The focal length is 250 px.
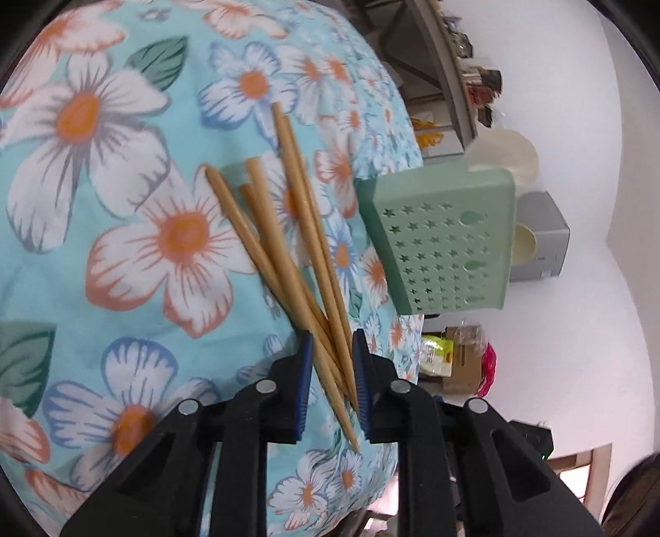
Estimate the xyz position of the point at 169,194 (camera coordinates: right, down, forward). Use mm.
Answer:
(-53, -28, 68)

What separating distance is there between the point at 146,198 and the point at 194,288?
0.115 feet

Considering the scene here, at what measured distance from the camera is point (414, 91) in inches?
54.08

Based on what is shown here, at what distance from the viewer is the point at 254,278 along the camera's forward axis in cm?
10.4

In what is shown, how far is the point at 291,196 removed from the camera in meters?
0.125

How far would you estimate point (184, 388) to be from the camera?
2.85 inches

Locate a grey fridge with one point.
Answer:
(536, 236)

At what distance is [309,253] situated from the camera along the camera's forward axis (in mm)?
135

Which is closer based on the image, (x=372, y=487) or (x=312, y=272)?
(x=312, y=272)

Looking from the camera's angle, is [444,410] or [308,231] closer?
[444,410]

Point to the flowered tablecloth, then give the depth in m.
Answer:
(124, 174), 0.053 m

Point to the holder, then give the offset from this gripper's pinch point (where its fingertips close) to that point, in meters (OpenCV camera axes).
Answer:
(446, 240), offset (0.102, -0.068, 0.075)

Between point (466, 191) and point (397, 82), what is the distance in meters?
1.392

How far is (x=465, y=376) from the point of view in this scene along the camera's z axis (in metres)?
1.477

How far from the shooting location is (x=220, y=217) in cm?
8.9

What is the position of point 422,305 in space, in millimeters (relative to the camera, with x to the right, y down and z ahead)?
(111, 33, 291)

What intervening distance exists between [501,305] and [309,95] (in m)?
0.287

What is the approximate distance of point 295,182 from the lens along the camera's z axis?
0.123 metres

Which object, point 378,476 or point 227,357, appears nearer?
point 227,357

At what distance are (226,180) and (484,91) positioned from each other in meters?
1.501
